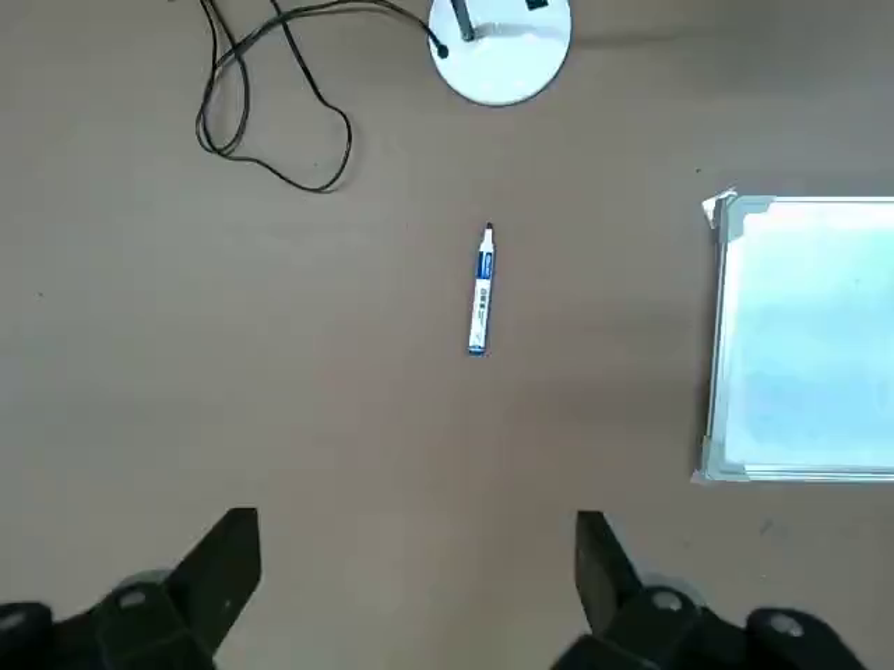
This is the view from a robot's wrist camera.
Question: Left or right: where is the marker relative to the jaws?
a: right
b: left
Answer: a

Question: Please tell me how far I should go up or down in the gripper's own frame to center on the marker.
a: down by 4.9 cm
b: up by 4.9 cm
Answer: b

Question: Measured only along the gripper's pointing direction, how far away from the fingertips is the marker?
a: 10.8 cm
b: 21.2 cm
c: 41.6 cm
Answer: c

